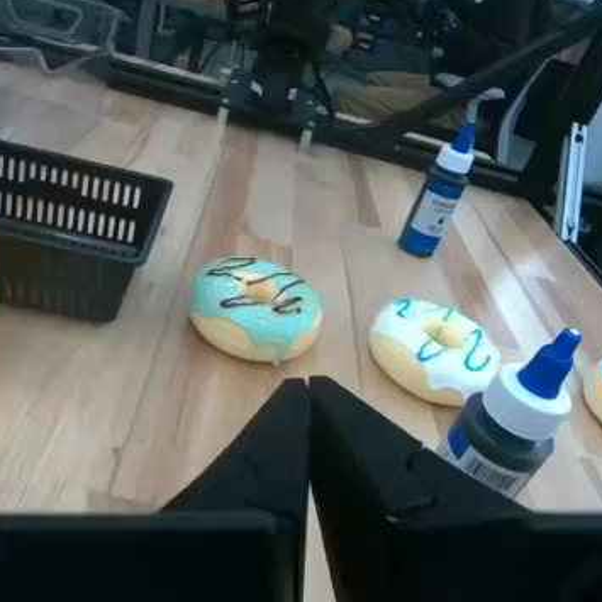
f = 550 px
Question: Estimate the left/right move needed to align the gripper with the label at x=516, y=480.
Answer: Right by 0.085 meters

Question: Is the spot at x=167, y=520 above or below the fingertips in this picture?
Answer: Below

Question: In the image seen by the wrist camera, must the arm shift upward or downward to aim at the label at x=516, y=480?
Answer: Down

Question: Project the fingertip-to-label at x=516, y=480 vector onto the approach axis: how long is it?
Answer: 0.074 meters

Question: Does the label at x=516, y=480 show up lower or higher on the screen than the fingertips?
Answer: Lower

